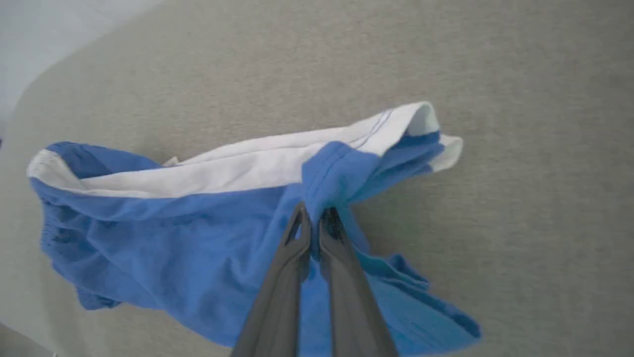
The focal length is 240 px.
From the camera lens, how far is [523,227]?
0.13m

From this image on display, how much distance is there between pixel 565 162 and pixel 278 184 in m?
0.17

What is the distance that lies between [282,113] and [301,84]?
28mm

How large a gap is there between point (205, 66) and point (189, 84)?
23 millimetres

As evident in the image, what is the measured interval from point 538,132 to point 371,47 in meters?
0.12

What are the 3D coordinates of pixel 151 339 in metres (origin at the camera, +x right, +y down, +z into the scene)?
(-0.132, 0.131, 0.192)

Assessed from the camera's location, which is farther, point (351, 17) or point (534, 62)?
point (351, 17)

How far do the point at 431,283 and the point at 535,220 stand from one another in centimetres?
6.4

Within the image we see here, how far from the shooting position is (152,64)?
10.67 inches

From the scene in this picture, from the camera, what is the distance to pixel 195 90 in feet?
0.75

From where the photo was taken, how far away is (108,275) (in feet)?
0.60

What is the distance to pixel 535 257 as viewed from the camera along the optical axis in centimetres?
12.2

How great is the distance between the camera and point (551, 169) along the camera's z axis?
0.13m

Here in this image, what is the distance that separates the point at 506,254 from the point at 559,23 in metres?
0.15

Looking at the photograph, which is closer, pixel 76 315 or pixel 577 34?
pixel 577 34

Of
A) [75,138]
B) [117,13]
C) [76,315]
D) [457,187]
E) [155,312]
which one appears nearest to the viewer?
[457,187]

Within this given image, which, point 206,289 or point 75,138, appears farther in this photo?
point 75,138

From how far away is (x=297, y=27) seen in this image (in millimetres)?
214

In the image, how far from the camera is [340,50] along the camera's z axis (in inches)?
7.52

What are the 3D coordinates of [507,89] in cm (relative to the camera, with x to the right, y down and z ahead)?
(11.9, -5.4, 14.7)

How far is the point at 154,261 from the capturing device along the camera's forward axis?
17.1cm

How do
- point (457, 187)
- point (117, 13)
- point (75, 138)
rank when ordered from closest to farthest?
point (457, 187) → point (75, 138) → point (117, 13)

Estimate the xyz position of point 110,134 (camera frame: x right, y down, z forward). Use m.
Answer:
(-0.220, -0.047, 0.257)
